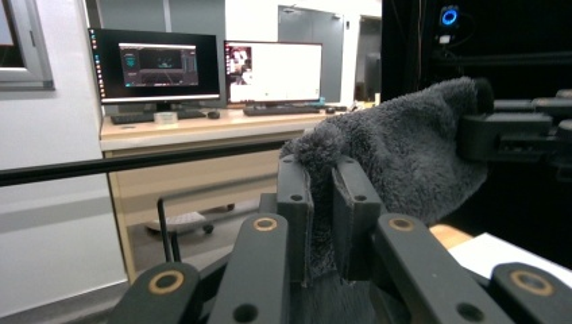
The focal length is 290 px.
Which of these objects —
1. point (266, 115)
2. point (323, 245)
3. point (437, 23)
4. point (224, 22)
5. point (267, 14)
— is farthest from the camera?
point (267, 14)

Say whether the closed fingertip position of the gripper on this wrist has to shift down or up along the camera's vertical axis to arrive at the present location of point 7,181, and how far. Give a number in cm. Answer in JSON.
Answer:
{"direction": "down", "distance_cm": 4.4}

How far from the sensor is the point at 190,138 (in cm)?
126.7

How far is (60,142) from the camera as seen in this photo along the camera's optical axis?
3.454ft

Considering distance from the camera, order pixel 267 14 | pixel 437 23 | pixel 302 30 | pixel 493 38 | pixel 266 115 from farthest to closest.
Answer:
pixel 302 30, pixel 267 14, pixel 266 115, pixel 437 23, pixel 493 38

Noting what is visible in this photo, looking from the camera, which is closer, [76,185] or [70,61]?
[70,61]

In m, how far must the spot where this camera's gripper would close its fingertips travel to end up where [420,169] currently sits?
0.064

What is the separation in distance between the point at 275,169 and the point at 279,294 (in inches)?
60.58

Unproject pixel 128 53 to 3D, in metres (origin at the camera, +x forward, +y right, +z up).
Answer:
(1.452, -0.787, 0.544)

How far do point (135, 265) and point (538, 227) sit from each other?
1846 mm

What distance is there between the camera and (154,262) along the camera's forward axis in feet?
5.078

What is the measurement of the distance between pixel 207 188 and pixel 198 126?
0.305 meters

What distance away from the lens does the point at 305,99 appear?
1906 millimetres

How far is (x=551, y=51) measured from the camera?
1061mm

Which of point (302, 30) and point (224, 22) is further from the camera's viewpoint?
point (302, 30)

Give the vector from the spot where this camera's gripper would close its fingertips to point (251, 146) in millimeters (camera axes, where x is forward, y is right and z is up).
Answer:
(993, -141, 67)

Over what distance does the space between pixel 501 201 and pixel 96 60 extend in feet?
6.429

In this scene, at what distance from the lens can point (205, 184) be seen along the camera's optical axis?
1423 mm

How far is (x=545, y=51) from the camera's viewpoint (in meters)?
1.075

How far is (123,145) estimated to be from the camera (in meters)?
1.152

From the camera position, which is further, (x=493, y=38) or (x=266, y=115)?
(x=266, y=115)

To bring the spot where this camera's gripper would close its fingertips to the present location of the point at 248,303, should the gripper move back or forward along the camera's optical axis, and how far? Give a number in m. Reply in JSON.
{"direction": "back", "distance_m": 0.065}

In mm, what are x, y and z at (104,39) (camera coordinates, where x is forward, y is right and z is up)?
(1393, -873, 587)

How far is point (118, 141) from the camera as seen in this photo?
1.137m

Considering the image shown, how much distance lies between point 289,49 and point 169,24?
71.3 centimetres

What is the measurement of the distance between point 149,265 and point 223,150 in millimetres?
902

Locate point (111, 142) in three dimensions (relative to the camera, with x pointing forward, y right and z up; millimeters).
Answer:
(1130, -680, 77)
